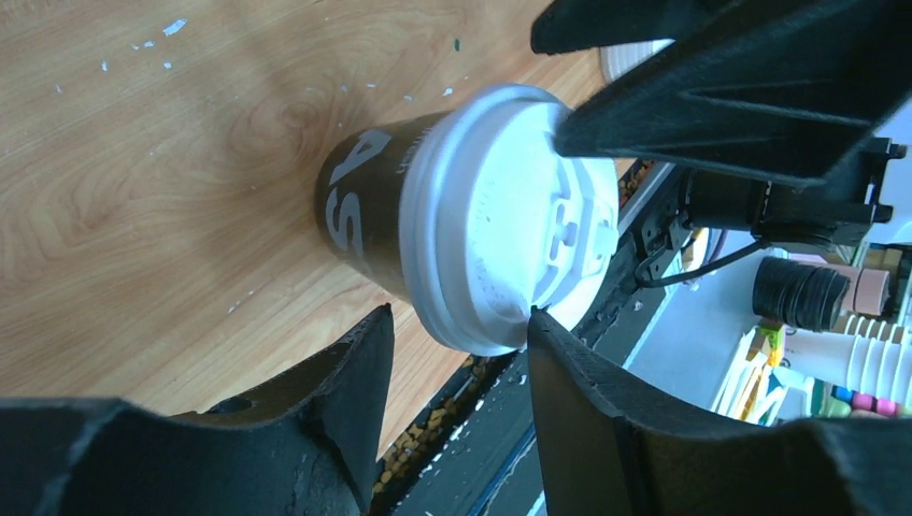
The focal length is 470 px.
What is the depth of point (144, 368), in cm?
16.9
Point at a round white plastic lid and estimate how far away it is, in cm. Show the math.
Location: (508, 206)
Endpoints: (508, 85), (508, 352)
Apparent size = 352 − 85 = 267 px
True size ≈ 8.0 cm
Depth = focal length × true size / apparent size = 470 × 8.0 / 267 = 14.1 cm
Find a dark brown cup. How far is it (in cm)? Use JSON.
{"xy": [369, 161], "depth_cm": 17.2}
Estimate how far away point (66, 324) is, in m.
0.152
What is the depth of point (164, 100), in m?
0.161
